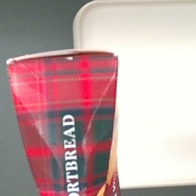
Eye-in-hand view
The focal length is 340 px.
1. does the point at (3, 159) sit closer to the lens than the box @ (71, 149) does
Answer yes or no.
No
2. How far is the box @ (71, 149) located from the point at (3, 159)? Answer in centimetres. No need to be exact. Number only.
39
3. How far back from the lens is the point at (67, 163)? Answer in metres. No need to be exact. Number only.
0.13
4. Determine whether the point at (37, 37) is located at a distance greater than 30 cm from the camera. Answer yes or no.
Yes
